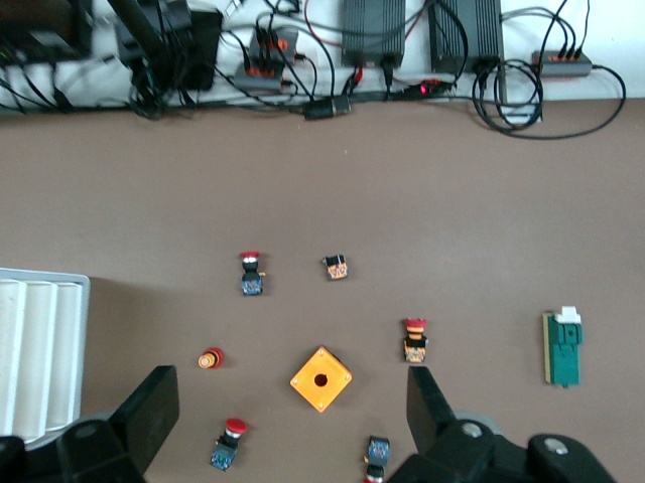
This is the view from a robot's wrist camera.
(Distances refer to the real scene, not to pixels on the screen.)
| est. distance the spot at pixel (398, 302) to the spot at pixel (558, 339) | 28 cm |
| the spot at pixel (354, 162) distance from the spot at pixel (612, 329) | 56 cm |
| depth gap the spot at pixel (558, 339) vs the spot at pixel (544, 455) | 57 cm |
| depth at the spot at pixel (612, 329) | 70 cm |
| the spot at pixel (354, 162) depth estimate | 76 cm |
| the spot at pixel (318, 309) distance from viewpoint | 72 cm |
